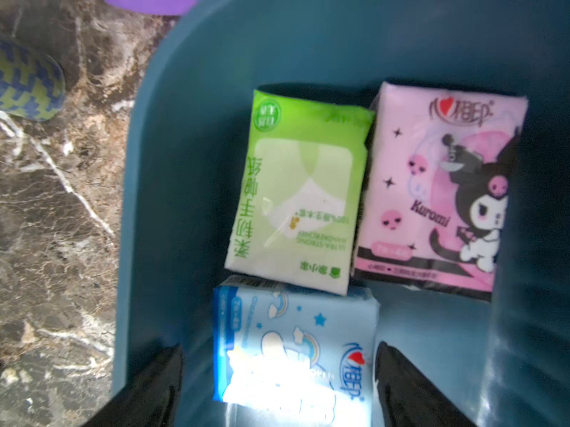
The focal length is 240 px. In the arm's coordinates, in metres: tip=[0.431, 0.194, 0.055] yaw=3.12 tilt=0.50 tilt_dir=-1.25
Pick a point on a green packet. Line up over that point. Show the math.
Green packet: pixel (306, 156)
Going straight down, the gripper lands at: (277, 355)
Gap right in the image ≈ 0.010 m
Gap up in the image ≈ 0.073 m
Image right, in the arm's axes = (cos(yaw), sin(yaw)) = (cos(3.12), sin(3.12)) = (-1.000, 0.022)
Image up, in the arm's axes = (-sin(yaw), cos(yaw)) = (-0.022, -1.000)
Move = gap right · image right + gap up · image up = 0.010 · (-1.000, 0.022) + 0.073 · (-0.022, -1.000) = (-0.012, -0.073) m
New position = tip + move = (0.431, 0.194) + (-0.012, -0.073) = (0.419, 0.121) m
Distance to move = √((-0.012)² + (-0.073)²) = 0.074 m
Lined up to begin with (within 0.02 m)? 0.074 ≥ 0.02, so no
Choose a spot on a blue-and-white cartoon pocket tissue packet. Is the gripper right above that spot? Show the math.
Blue-and-white cartoon pocket tissue packet: pixel (292, 335)
Going straight down, the gripper lands at: (277, 355)
Gap right in the image ≈ 0.006 m
Gap up in the image ≈ 0.009 m
Image right, in the arm's axes = (cos(yaw), sin(yaw)) = (cos(3.12), sin(3.12)) = (-1.000, 0.022)
Image up, in the arm's axes = (-sin(yaw), cos(yaw)) = (-0.022, -1.000)
Move = gap right · image right + gap up · image up = 0.006 · (-1.000, 0.022) + 0.009 · (-0.022, -1.000) = (-0.006, -0.009) m
New position = tip + move = (0.431, 0.194) + (-0.006, -0.009) = (0.425, 0.185) m
Distance to move = √((-0.006)² + (-0.009)²) = 0.011 m
Lined up (within 0.02 m)? 0.011 < 0.02, so yes
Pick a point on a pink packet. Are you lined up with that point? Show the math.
Pink packet: pixel (447, 135)
Going straight down, the gripper lands at: (277, 355)
Gap right in the image ≈ 0.060 m
Gap up in the image ≈ 0.078 m
Image right, in the arm's axes = (cos(yaw), sin(yaw)) = (cos(3.12), sin(3.12)) = (-1.000, 0.022)
Image up, in the arm's axes = (-sin(yaw), cos(yaw)) = (-0.022, -1.000)
Move = gap right · image right + gap up · image up = 0.060 · (-1.000, 0.022) + 0.078 · (-0.022, -1.000) = (-0.062, -0.077) m
New position = tip + move = (0.431, 0.194) + (-0.062, -0.077) = (0.369, 0.117) m
Distance to move = √((-0.062)² + (-0.077)²) = 0.099 m
Lined up (within 0.02 m)? 0.099 ≥ 0.02, so no
